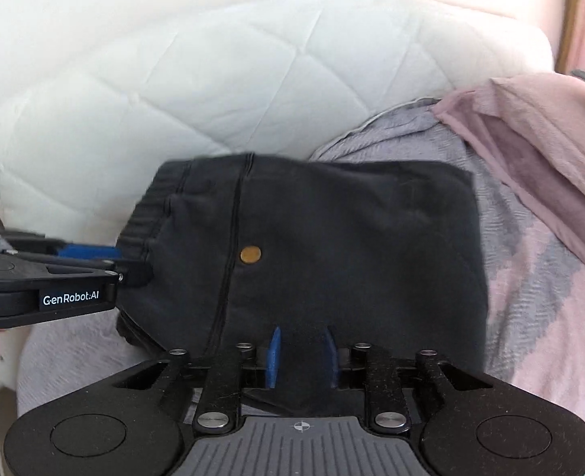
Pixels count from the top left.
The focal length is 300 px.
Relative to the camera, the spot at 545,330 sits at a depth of 21.0 centimetres.
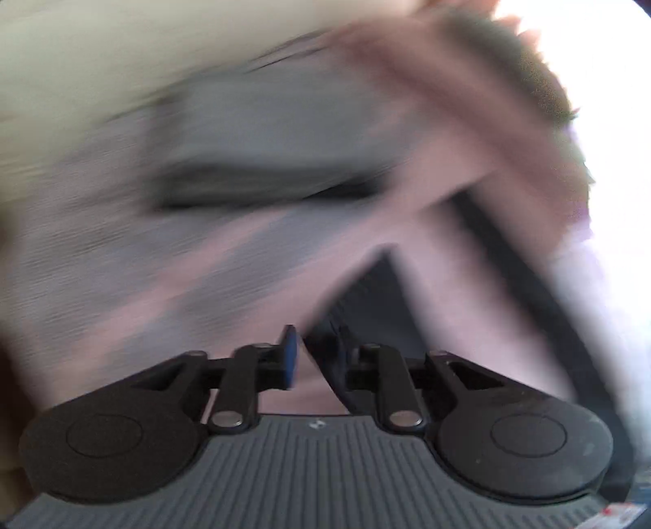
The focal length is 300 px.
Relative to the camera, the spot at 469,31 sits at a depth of 45.5 centimetres.
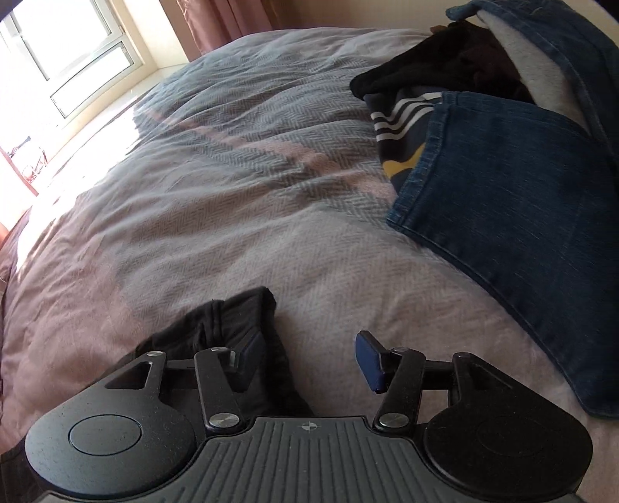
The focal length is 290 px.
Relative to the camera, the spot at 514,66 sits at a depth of 16.8 centimetres.
